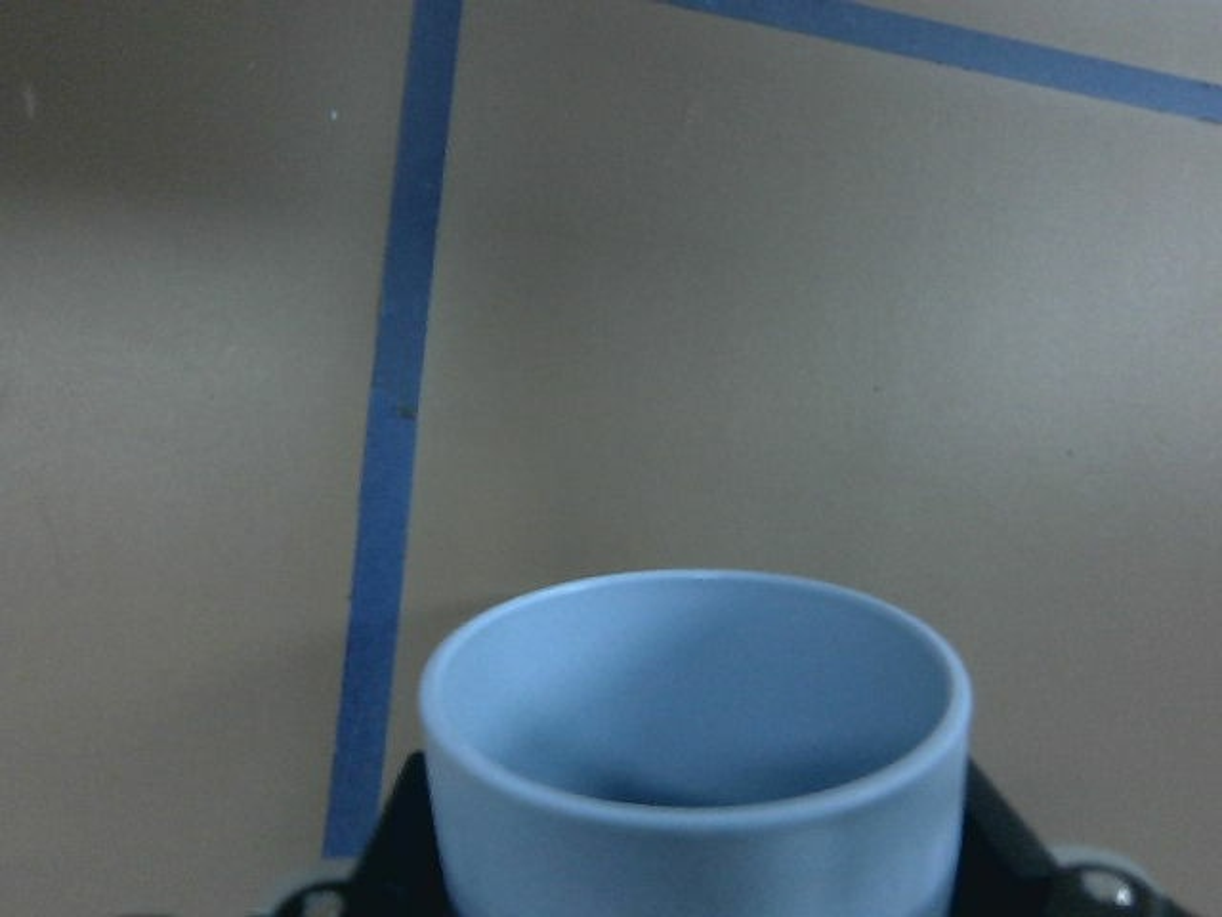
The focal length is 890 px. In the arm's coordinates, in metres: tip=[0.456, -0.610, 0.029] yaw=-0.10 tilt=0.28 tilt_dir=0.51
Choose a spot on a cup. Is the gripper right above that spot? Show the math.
Cup: at (659, 744)
Spot straight below the gripper: (681, 781)
Gap right in the picture: about -0.003 m
Gap up in the picture: about 0.006 m
Picture right, in the arm's axes = (cos(yaw), sin(yaw)) = (cos(-0.10), sin(-0.10)) = (0.995, -0.100)
Picture up, in the arm's axes = (-sin(yaw), cos(yaw)) = (0.100, 0.995)
Move = gap right * picture right + gap up * picture up = -0.003 * (0.995, -0.100) + 0.006 * (0.100, 0.995) = (-0.002, 0.006) m
New position = tip + move = (0.456, -0.610) + (-0.002, 0.006) = (0.454, -0.604) m
Length of the move = sqrt((-0.002)^2 + 0.006^2) = 0.006 m
Lined up (within 0.02 m)? 0.006 < 0.02, so yes
